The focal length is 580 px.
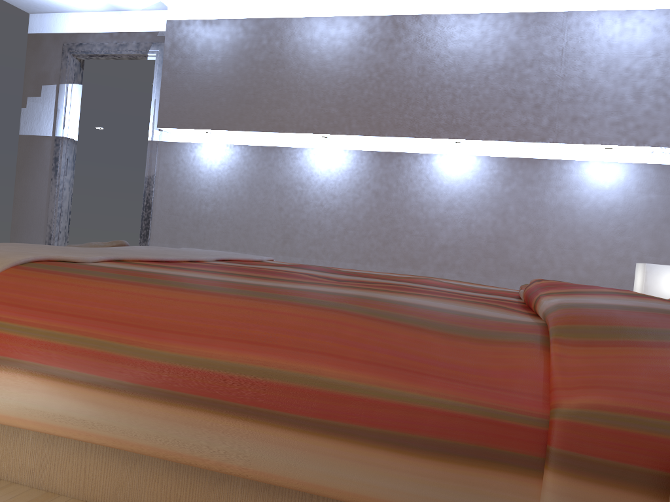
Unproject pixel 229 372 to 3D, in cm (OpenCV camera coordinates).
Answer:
(-20, 23, 111)

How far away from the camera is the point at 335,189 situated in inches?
169

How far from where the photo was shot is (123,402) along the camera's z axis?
45.9 inches

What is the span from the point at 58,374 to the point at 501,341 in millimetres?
904

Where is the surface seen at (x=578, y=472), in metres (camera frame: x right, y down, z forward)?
(0.38, 0.35, 0.92)

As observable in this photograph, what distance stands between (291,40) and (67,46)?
7.12ft

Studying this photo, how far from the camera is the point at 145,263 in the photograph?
72.7 inches

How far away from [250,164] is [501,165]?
1.88m

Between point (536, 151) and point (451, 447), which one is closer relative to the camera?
point (451, 447)

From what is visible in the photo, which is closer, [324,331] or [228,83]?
[324,331]

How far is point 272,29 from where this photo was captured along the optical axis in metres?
4.22

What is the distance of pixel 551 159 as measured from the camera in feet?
12.7

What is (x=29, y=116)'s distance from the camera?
5112 millimetres

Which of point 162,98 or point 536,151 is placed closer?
point 536,151

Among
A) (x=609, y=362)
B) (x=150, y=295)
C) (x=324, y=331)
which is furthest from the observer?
(x=150, y=295)

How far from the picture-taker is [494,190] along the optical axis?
398 cm

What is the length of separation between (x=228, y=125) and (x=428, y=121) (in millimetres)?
1483

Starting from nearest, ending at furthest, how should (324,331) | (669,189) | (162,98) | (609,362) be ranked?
1. (609,362)
2. (324,331)
3. (669,189)
4. (162,98)

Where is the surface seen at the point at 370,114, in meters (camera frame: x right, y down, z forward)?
(0.25, -0.94, 4.00)

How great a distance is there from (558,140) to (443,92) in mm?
804

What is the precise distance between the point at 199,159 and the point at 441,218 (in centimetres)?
197

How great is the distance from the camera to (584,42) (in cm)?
362

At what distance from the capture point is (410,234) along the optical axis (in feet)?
13.6
